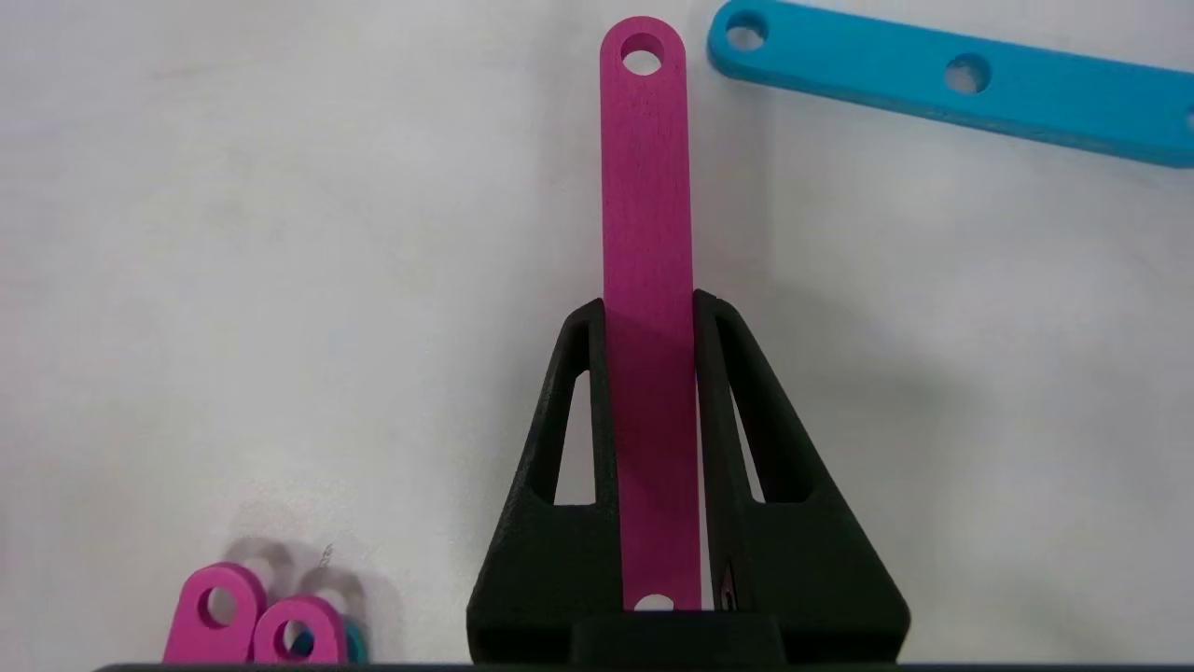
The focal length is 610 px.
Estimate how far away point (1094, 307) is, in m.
0.136
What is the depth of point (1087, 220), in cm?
13.8
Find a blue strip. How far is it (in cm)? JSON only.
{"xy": [951, 85], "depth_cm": 14.2}
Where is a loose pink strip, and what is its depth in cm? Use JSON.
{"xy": [648, 233], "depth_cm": 12.8}
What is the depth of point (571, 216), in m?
0.151
